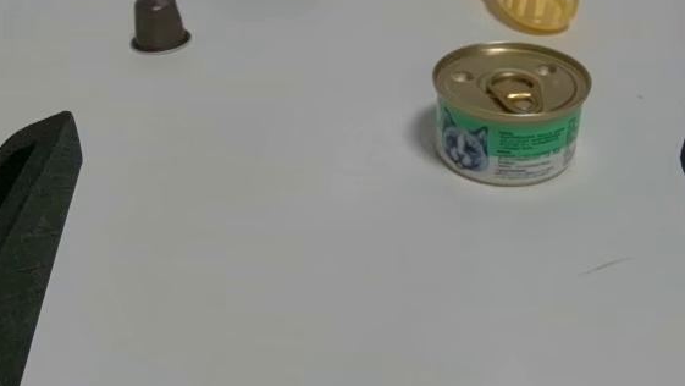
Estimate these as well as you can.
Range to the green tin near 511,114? 34.4cm
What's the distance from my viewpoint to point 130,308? 29.1cm
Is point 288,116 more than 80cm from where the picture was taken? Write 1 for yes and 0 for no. 0
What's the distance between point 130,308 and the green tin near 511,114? 17.7cm
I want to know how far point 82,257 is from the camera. 31.5cm
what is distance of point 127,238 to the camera 32.5cm
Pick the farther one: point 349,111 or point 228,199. point 349,111
